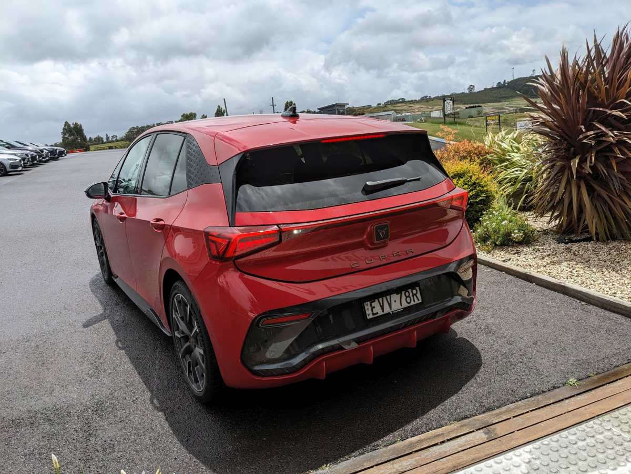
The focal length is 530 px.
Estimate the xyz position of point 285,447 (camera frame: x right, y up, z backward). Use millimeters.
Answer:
(-172, -1216, -3041)

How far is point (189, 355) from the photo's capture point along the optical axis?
3621mm

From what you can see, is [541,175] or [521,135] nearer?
[541,175]

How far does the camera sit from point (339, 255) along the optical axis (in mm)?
2982

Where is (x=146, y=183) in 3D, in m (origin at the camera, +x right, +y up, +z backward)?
(-1.38, 0.44, -4.28)

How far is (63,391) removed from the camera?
3881 millimetres

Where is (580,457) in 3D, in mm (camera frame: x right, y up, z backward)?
(1362, -1134, -2701)

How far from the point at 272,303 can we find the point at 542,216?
5.11 m

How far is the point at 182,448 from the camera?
312 cm

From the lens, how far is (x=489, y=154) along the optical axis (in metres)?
9.77

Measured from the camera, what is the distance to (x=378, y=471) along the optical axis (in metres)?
2.75

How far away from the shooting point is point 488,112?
6194 centimetres

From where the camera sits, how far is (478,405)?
3.27 metres

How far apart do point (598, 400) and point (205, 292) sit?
2.44 metres

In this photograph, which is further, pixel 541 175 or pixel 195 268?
pixel 541 175

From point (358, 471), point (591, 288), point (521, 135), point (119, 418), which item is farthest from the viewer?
point (521, 135)

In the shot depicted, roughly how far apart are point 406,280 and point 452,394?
2.85ft

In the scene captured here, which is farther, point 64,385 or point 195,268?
point 64,385

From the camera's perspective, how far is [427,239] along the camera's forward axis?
331cm

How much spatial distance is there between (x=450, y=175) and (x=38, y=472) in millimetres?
6181

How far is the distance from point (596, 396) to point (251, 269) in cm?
224

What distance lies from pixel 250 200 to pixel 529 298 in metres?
3.21

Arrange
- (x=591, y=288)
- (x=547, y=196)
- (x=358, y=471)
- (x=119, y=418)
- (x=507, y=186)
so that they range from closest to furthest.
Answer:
(x=358, y=471) → (x=119, y=418) → (x=591, y=288) → (x=547, y=196) → (x=507, y=186)
